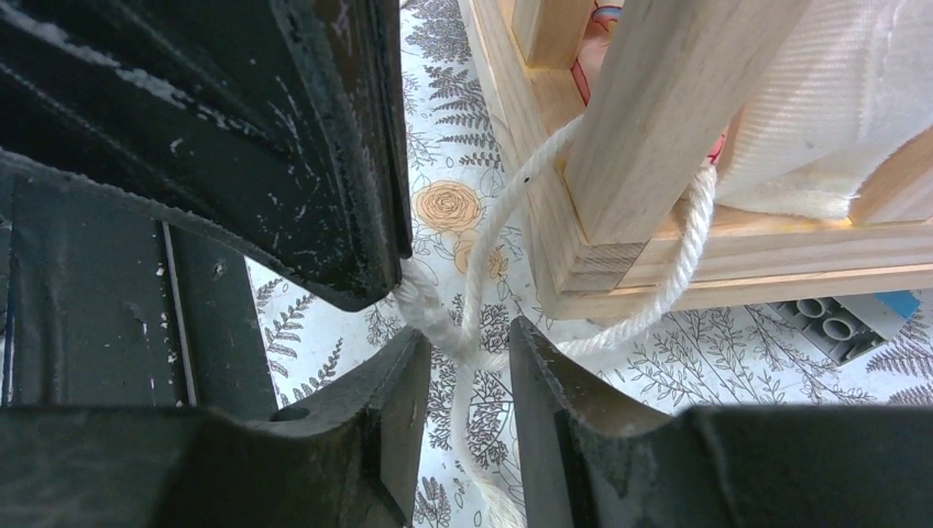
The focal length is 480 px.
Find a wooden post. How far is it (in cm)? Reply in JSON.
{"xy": [691, 48], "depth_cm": 7.3}
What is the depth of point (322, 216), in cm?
7.3
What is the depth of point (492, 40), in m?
0.185
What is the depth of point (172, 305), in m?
0.226
